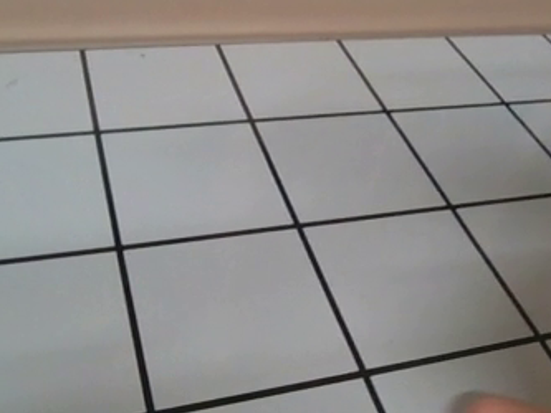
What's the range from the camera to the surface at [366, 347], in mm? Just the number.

315

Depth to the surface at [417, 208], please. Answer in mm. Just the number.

397

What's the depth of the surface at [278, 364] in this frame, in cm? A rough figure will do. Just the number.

30

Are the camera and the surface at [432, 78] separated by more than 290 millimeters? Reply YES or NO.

YES

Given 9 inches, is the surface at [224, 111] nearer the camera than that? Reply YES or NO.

NO

